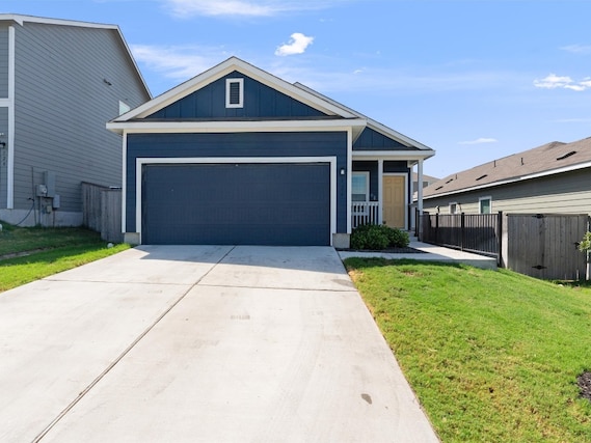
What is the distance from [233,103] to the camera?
9.89m

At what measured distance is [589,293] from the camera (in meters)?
8.10

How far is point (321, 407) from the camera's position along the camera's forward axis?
107 inches

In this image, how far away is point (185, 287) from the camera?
218 inches

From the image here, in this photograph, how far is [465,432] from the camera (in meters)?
2.52

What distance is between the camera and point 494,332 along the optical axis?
4.06 m

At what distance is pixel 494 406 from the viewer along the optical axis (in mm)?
2820

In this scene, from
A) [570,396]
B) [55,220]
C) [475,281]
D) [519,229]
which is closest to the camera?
[570,396]

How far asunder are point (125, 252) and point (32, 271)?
228cm

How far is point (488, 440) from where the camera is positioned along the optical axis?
8.04 feet

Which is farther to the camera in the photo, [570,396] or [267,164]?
[267,164]

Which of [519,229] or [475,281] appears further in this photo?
[519,229]

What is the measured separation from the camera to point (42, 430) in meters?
2.35

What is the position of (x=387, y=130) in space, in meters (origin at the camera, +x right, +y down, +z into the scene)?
(3.18, -3.16, 12.98)

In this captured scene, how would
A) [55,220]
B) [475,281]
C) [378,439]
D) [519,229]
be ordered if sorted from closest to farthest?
[378,439], [475,281], [519,229], [55,220]

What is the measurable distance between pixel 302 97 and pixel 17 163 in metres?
9.09

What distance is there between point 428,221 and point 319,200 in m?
5.04

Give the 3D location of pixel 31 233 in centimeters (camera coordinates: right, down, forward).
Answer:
(-786, 37, 1085)

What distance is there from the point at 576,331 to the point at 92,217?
14780mm

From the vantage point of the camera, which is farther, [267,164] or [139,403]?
[267,164]

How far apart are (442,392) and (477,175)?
1751cm

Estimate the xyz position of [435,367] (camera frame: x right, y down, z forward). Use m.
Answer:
(1.23, 1.28, 3.31)

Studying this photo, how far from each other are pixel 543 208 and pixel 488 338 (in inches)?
403
